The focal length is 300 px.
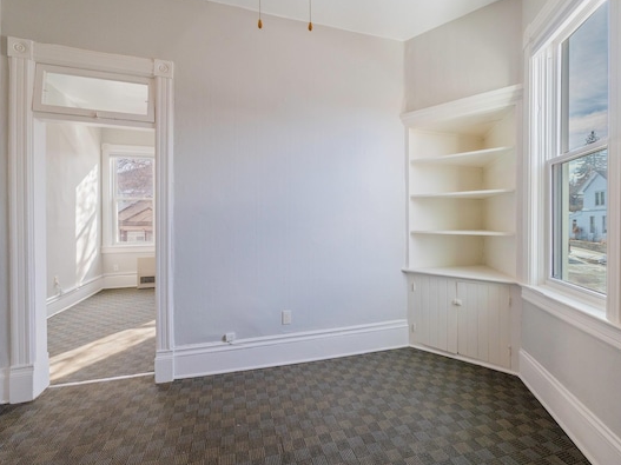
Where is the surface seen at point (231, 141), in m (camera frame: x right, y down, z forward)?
(-0.64, -0.75, 2.47)

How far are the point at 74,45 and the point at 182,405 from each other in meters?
2.62

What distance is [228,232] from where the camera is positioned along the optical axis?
2.50 meters

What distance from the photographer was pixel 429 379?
2276 mm

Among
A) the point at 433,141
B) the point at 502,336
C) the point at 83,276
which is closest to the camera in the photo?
the point at 502,336

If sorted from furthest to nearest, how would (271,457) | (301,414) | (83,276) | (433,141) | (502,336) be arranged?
(83,276), (433,141), (502,336), (301,414), (271,457)

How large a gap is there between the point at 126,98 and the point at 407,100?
7.91ft

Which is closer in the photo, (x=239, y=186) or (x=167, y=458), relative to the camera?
(x=167, y=458)

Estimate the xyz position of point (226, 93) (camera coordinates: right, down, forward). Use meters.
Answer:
(-0.68, -1.14, 2.45)

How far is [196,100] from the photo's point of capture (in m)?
2.39

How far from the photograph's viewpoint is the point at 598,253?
1571mm

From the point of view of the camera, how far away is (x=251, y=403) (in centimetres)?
206

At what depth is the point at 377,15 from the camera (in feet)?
8.18

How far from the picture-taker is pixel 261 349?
8.40 ft

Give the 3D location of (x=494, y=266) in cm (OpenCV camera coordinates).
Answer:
(176, 32, 277)

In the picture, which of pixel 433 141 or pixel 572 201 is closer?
pixel 572 201

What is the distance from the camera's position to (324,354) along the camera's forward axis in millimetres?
2686

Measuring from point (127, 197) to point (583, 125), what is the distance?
6091mm

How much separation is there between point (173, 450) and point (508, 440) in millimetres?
1822

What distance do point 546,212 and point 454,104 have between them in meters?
1.15

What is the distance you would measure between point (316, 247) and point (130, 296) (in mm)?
3694

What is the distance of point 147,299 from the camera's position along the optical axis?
4615mm

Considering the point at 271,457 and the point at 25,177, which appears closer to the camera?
the point at 271,457
